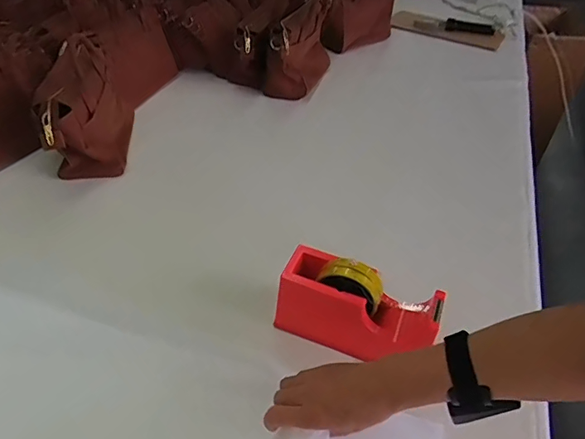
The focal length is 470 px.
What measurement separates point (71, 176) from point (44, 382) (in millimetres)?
409

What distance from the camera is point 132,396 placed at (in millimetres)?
620

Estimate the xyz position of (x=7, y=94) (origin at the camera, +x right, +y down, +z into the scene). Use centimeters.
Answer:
(-54.6, -23.8, 89.9)

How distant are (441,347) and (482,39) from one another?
1.53 metres

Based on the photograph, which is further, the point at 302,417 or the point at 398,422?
the point at 398,422

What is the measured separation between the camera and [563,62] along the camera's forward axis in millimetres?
2373

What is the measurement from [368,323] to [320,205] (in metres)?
0.82

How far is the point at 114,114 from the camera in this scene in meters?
0.97

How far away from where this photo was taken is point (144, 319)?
667mm

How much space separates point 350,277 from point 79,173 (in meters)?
0.58

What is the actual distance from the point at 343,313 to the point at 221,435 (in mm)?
207

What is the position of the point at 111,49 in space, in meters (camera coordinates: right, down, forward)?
(-0.443, -0.416, 1.155)

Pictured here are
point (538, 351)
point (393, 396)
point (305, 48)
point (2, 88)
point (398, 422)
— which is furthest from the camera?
point (305, 48)

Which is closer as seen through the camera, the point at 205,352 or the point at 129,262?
the point at 205,352

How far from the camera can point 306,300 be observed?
588 mm

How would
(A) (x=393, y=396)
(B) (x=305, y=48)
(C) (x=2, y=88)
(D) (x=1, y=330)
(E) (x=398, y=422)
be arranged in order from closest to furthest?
1. (A) (x=393, y=396)
2. (E) (x=398, y=422)
3. (D) (x=1, y=330)
4. (C) (x=2, y=88)
5. (B) (x=305, y=48)

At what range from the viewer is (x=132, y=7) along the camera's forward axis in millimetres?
1139

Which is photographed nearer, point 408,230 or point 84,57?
point 84,57

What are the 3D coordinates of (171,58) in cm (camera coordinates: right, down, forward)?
(-32.4, -42.9, 125.7)

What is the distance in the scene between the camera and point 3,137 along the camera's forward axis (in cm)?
90.2

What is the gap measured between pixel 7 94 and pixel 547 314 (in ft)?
3.17

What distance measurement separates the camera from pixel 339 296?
56.9 cm

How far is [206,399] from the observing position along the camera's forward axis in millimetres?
586
